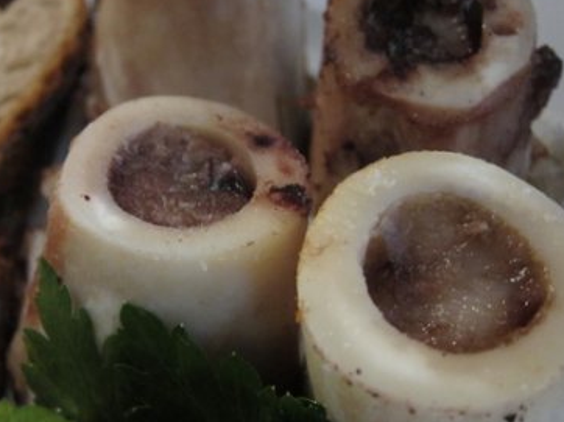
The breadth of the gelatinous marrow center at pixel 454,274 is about 3 cm.
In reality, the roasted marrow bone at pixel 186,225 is 4 cm wide.
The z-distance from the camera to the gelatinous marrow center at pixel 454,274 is 23 cm.
